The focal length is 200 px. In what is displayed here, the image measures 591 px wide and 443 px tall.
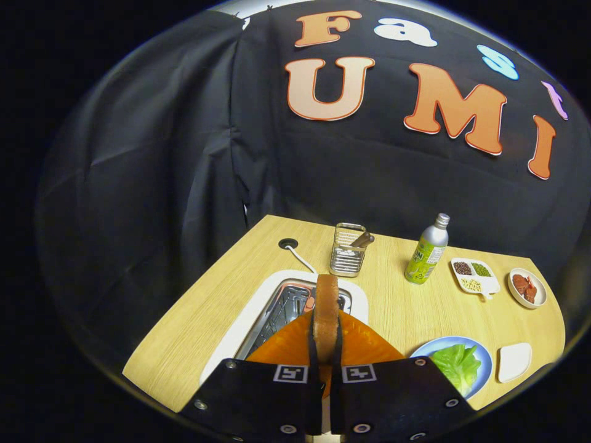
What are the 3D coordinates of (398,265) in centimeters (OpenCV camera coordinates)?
(26.7, 13.2, 46.7)

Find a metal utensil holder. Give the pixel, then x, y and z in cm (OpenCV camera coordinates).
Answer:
(348, 251), at (11.5, 7.5, 42.5)

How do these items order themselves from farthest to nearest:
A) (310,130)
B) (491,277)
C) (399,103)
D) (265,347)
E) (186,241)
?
(186,241) → (310,130) → (399,103) → (491,277) → (265,347)

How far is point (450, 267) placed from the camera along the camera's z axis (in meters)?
0.436

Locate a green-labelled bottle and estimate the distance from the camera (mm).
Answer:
(428, 251), 354 mm

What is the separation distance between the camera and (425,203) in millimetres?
588

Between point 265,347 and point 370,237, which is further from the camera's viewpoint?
point 370,237

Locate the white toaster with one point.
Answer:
(246,320)

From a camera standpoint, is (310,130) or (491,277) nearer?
(491,277)

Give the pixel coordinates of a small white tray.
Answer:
(514, 361)

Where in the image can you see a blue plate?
[482,349]

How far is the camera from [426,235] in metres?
0.356

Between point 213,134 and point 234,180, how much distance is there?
0.252m

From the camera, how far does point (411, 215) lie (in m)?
0.630

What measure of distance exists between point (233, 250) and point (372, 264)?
37.6 centimetres

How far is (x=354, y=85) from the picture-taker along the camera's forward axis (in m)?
0.495

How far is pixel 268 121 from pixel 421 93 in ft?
1.898

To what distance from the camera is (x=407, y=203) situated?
2.033ft

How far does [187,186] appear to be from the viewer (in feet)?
2.166

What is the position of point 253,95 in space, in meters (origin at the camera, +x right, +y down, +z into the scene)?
(-0.197, -0.589, 0.660)

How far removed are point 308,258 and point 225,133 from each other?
2.080 ft

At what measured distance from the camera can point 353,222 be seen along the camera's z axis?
2.491ft
